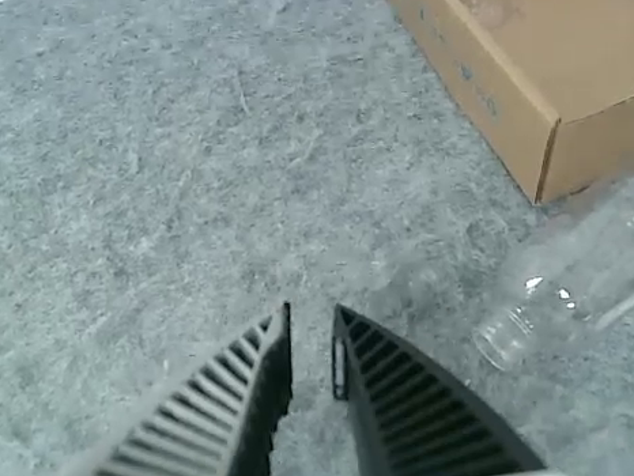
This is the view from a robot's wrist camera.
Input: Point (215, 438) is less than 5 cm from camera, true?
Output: No.
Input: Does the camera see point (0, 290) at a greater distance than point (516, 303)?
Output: Yes.
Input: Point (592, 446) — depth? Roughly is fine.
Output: Approx. 18 cm.
